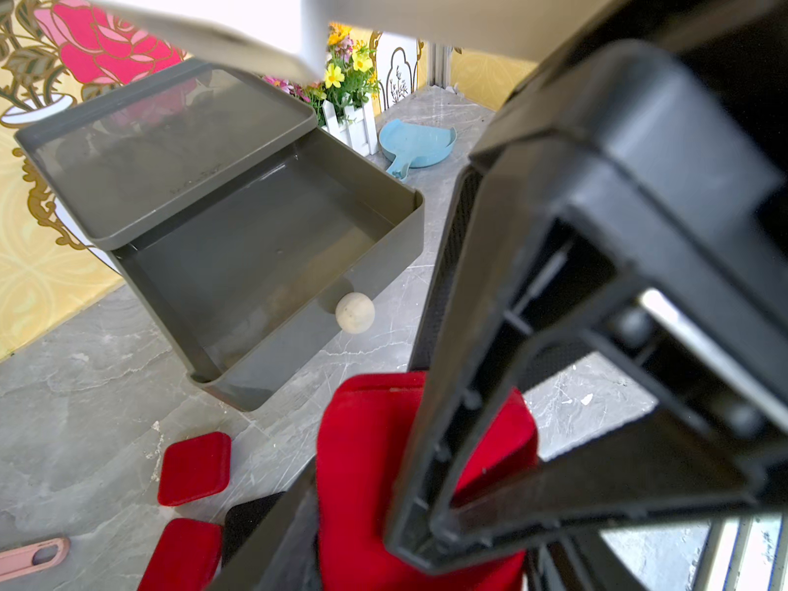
the white knob measured width ... 2.7 cm
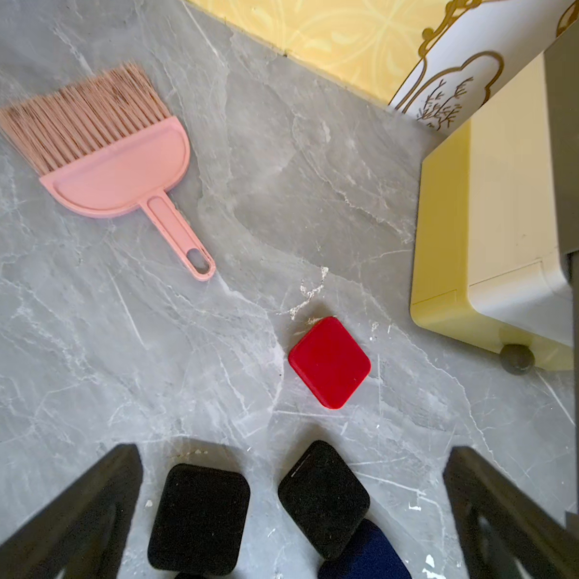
the red velvet rounded-square brooch box measured width ... 5.5 cm
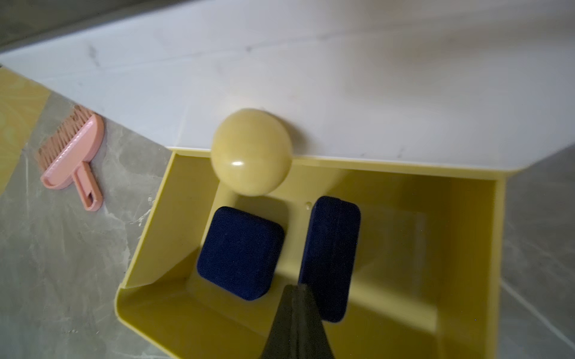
the yellow knob measured width ... 2.7 cm
